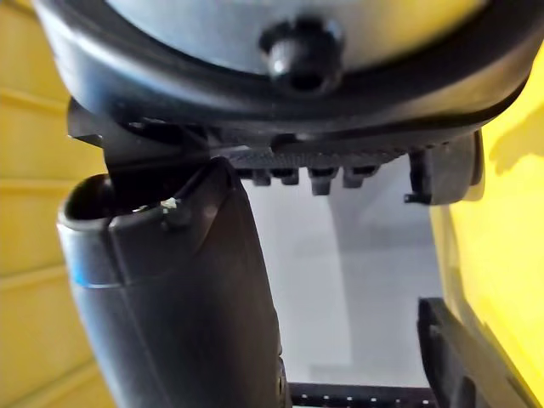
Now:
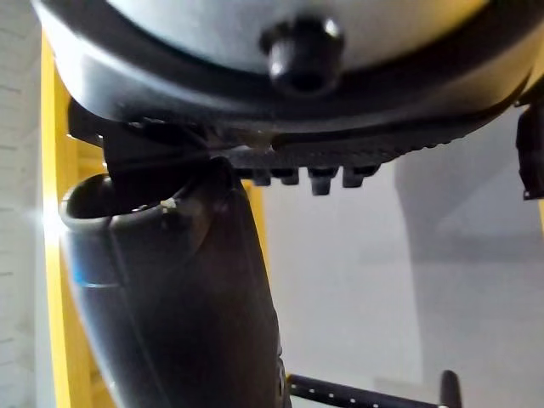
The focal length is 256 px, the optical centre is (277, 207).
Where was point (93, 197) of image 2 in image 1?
on the gripper
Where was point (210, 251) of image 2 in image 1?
on the gripper
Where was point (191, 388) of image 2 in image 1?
on the gripper
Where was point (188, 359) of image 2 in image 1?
on the gripper
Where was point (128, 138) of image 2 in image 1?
on the gripper
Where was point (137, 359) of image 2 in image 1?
on the gripper
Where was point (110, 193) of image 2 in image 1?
on the gripper
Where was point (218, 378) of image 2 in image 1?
on the gripper
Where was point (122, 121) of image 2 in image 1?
on the gripper
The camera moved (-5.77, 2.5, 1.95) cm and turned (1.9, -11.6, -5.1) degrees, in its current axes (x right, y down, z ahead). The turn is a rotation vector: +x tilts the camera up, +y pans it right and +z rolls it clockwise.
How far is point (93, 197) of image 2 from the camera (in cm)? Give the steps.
In image 1: it moves with the camera, so can't triangulate
Depth ≈ 6.2 cm
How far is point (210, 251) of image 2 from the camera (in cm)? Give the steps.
In image 1: it moves with the camera, so can't triangulate
Depth ≈ 6.2 cm
